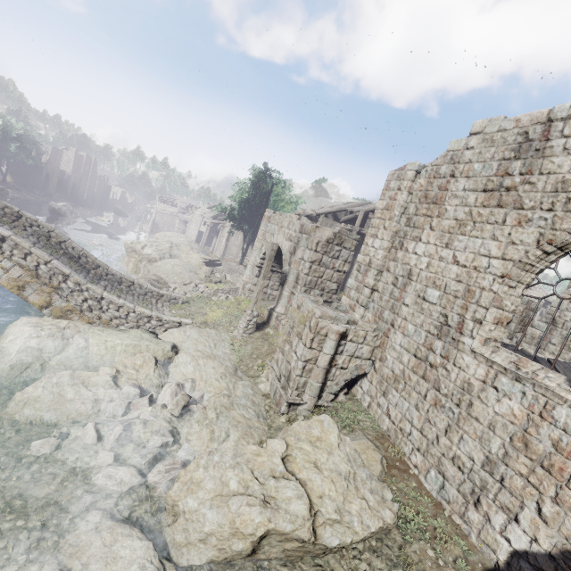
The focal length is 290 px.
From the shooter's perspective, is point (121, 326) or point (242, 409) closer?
point (242, 409)

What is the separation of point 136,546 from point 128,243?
26.5 meters

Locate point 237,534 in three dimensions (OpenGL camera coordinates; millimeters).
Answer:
(-831, -4343, -4973)

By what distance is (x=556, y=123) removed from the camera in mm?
6641

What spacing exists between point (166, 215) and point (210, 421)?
6768cm

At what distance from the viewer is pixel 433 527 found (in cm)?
637

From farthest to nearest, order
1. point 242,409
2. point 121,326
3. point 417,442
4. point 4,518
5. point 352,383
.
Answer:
point 121,326, point 352,383, point 242,409, point 417,442, point 4,518

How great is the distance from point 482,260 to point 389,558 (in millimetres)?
7070

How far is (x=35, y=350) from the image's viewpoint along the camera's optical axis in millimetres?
10164

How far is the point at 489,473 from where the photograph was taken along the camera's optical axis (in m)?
6.21

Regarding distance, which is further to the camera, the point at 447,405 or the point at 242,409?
the point at 242,409

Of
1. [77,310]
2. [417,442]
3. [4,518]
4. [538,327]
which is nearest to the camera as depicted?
[4,518]

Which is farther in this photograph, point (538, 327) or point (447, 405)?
point (538, 327)

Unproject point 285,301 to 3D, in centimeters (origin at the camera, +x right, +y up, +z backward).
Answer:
(-2, -84, -1530)

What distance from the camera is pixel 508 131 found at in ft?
25.0

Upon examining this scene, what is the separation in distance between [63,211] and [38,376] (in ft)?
146

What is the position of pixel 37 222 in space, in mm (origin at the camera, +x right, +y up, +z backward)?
(-11770, 2979, -13523)

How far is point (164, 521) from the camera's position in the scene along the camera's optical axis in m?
6.04

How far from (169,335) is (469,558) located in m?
12.0

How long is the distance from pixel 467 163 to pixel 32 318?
54.1 feet

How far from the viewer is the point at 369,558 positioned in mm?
5719

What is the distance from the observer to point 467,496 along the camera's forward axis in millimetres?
6445

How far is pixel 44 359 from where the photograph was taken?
1025 centimetres
